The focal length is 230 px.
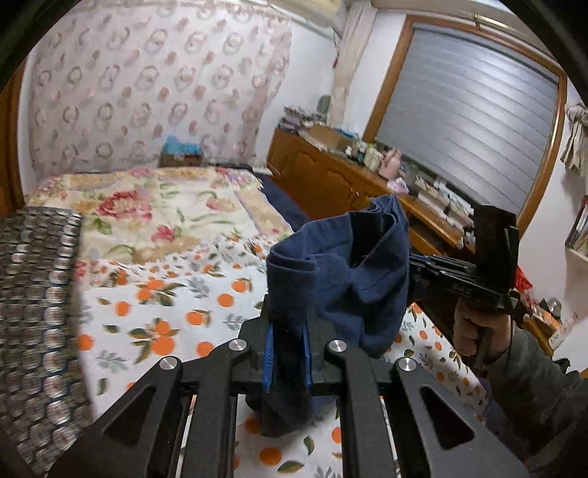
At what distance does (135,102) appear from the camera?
3.733 feet

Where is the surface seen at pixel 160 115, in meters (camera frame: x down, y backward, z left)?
(-1.022, -1.333, 0.998)

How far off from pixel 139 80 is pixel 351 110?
70.98 inches

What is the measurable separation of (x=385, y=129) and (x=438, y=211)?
83.7 cm

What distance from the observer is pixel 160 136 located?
144.4cm

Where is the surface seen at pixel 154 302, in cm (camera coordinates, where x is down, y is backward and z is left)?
(6.6, -23.1, 16.0)

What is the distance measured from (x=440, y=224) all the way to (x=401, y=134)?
34.09 inches

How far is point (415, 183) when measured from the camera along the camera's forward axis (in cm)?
142.4

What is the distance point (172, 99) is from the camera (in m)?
1.308

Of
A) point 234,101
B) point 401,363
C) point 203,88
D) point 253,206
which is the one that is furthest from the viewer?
point 234,101

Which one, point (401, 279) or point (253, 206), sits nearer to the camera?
point (401, 279)

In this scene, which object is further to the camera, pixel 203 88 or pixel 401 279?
pixel 203 88

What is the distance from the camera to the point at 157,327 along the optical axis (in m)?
0.210

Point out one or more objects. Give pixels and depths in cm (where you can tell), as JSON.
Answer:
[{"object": "navy garment", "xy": [353, 279]}, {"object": "orange-print sheet", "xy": [176, 313], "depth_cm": 23.4}]

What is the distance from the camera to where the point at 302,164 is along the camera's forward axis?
178.7cm

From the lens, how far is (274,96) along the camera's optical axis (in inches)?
67.78

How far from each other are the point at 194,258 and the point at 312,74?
2128 mm

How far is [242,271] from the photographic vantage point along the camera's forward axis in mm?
324
